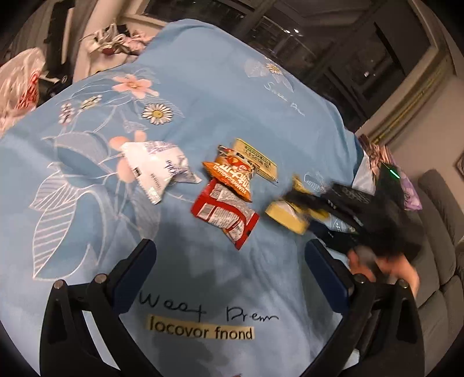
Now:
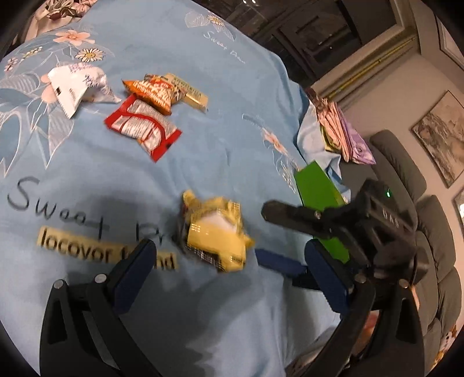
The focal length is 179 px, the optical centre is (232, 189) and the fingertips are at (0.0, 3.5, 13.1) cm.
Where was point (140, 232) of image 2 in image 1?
[229, 314]
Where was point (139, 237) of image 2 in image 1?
[229, 318]
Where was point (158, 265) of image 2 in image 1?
[241, 337]
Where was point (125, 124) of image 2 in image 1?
[212, 215]
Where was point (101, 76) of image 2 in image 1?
[182, 160]
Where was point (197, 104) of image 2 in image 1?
[268, 176]
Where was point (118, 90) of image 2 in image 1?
[197, 167]
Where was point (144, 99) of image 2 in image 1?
[225, 185]
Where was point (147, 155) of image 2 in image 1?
[231, 243]
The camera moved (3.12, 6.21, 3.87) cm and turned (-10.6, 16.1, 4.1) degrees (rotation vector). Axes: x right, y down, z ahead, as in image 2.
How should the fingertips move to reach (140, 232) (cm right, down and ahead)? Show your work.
Match in image 1: (229, 314)
Lens distortion: too large to triangulate
Estimated depth ≈ 11.6 cm
Right of the camera ≈ -6.7 cm
Down from the camera ≈ 3.2 cm
From the fingertips = (right, down, depth) − fingertips = (-6.7, 3.2, 11.6) − (0.0, 3.5, 13.1) = (-6.7, -0.3, -1.5) cm
Would closing now pinch that exact spot? no
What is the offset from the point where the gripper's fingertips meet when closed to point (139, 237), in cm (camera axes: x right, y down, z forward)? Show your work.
Match in image 1: (229, 318)
Lens distortion: too large to triangulate
Estimated depth ≈ 11.4 cm
Right of the camera ≈ -6.7 cm
Down from the camera ≈ 3.5 cm
From the fingertips = (right, down, depth) − fingertips = (-6.7, 3.5, 11.4) − (0.0, 3.5, 13.1) = (-6.7, 0.0, -1.7) cm
Would closing now pinch that exact spot? no
